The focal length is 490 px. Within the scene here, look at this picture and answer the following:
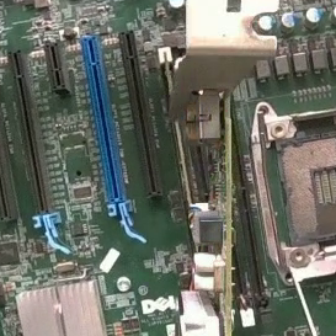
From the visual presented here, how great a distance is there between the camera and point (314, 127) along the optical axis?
271 mm

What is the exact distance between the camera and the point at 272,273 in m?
0.267

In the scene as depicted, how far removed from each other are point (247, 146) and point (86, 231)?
0.102m

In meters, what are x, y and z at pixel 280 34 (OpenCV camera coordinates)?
(0.062, -0.074, 0.276)

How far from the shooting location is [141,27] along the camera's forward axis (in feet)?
0.912

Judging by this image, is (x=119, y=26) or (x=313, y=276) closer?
(x=313, y=276)

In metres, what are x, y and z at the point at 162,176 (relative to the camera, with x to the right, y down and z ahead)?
(-0.003, 0.005, 0.272)

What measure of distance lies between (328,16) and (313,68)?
0.031 m

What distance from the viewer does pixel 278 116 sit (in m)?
0.273

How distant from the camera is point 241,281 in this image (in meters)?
0.264

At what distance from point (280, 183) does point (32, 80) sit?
5.88 inches

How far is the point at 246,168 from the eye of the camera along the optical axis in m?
0.270

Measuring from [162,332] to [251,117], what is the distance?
0.430 ft

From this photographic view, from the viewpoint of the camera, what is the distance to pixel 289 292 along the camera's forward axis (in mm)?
267

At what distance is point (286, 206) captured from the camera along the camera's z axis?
0.879ft
